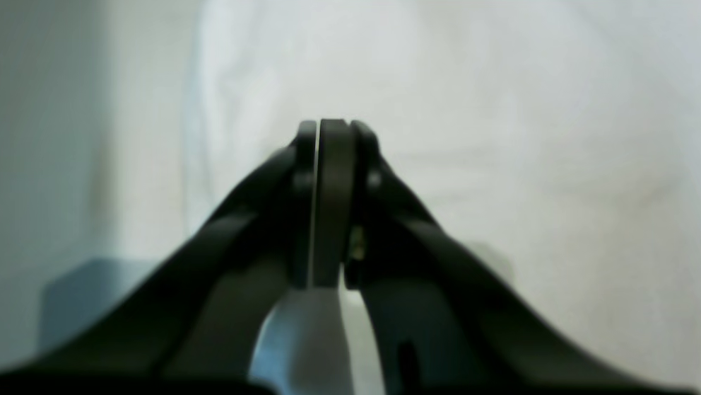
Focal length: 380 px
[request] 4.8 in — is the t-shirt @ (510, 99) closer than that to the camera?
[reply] No
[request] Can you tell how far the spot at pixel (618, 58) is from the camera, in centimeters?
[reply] 16.8 cm
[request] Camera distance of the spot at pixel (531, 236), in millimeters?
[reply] 154 mm
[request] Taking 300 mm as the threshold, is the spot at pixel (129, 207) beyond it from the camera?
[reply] No
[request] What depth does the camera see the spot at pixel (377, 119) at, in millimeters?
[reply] 150 mm
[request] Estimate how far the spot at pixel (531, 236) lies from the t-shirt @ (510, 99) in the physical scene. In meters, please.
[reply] 0.056 m
